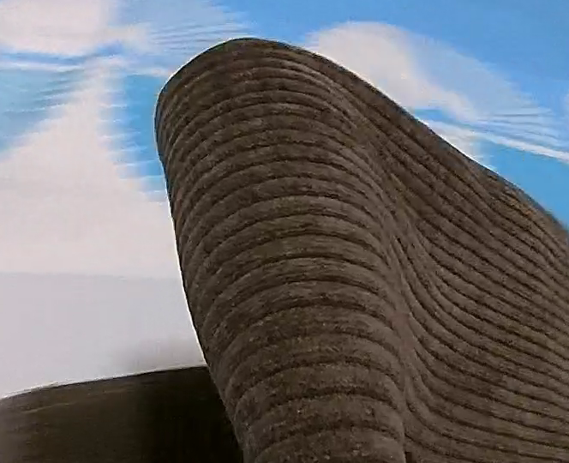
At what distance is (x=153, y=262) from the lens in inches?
13.58

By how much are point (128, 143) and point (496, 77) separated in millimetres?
387

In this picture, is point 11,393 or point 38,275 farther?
point 38,275

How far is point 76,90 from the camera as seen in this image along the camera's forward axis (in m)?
0.416

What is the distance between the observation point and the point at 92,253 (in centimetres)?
33.7

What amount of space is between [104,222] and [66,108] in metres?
0.100

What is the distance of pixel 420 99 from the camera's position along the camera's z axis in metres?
0.538

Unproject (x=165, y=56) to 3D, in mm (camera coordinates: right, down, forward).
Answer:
(-91, -133, 469)

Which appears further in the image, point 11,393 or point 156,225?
point 156,225

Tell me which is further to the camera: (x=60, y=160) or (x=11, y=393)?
(x=60, y=160)

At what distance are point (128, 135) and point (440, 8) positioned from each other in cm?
43.2

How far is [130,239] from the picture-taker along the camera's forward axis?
35.1 cm

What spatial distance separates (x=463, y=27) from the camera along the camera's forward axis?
0.662 metres

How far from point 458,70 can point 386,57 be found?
0.268 feet

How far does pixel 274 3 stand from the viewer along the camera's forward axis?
57.3 cm

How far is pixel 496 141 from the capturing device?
533mm

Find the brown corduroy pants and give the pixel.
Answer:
(338, 268)

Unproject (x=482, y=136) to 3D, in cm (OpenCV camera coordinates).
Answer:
(16.7, -8.4, 53.3)
